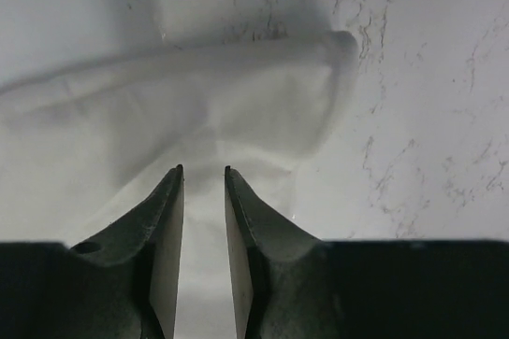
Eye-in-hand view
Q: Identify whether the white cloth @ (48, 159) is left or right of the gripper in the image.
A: Left.
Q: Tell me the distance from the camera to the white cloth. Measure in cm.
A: ~14.4 cm.
